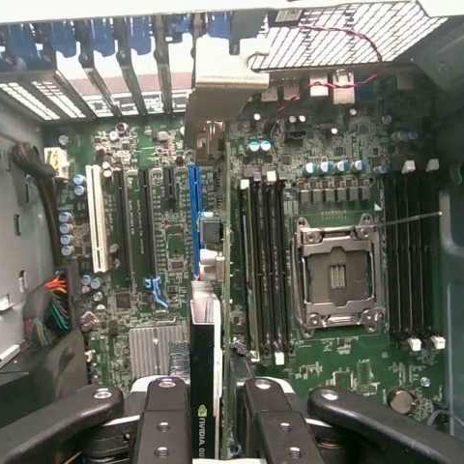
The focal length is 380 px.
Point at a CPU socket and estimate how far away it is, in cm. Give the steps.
Position in the image: (336, 279)
Edge pixels: (334, 227), (340, 324)
Size in the image = √((340 - 334)² + (324 - 227)²) = 97 px
Actual size ≈ 8.3 cm
Depth = focal length × actual size / size in the image = 380 × 8.3 / 97 = 32.5 cm
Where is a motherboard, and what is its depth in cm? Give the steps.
Position in the image: (305, 219)
Edge pixels: (79, 271), (438, 245)
Size in the image = √((438 - 79)² + (271 - 245)²) = 360 px
Actual size ≈ 30.5 cm
Depth = focal length × actual size / size in the image = 380 × 30.5 / 360 = 32.2 cm
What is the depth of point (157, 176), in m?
0.317
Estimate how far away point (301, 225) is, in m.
0.320
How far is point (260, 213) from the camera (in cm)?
31.7
